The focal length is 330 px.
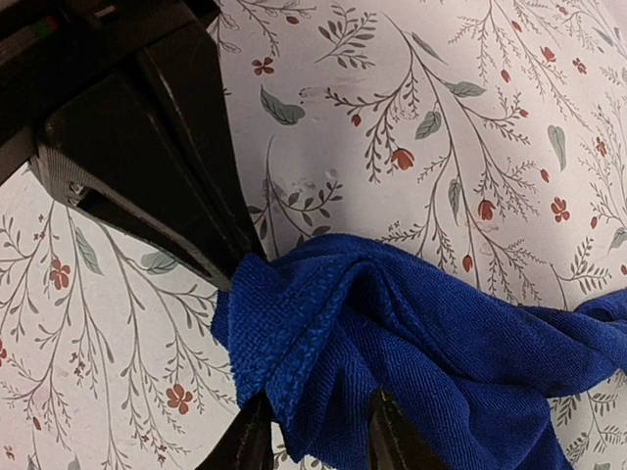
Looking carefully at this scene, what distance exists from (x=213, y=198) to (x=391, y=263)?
73 millimetres

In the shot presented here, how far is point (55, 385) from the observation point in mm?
128

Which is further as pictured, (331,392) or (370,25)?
(370,25)

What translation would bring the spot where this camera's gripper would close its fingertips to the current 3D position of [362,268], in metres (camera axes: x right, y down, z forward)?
(0.013, -0.041, 0.008)

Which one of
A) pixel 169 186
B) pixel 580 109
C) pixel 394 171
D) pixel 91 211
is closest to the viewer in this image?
pixel 169 186

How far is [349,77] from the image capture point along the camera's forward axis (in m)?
0.165

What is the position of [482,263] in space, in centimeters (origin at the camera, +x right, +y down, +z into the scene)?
(8.7, 1.6, 15.8)

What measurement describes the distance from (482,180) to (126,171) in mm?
166

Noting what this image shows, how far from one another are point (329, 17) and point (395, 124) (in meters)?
0.080

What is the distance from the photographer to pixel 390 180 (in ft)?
0.521

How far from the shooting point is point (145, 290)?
141 millimetres

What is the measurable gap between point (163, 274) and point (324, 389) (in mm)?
95

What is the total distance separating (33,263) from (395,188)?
0.643 ft

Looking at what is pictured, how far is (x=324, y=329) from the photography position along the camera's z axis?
8.0 cm

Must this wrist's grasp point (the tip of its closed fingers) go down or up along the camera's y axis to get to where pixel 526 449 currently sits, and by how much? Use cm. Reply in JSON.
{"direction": "down", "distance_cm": 5.5}

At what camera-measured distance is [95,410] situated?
0.422 feet

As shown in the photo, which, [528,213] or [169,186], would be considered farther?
[528,213]

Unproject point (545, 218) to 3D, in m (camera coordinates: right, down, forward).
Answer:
(0.136, -0.008, 0.166)

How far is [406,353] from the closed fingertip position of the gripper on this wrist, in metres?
0.034

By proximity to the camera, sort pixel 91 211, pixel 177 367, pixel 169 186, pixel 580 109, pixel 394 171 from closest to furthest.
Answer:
1. pixel 169 186
2. pixel 91 211
3. pixel 177 367
4. pixel 394 171
5. pixel 580 109

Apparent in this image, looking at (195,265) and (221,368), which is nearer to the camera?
(195,265)

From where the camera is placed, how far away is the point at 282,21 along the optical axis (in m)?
0.167

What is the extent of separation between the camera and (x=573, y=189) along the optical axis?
6.74 inches

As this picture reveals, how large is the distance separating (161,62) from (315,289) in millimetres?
66

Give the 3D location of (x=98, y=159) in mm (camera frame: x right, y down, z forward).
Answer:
(-43, -15, 55)

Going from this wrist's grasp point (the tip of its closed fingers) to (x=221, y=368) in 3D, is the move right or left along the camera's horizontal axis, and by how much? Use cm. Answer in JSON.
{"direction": "left", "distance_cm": 4.4}

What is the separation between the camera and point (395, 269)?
12.4cm
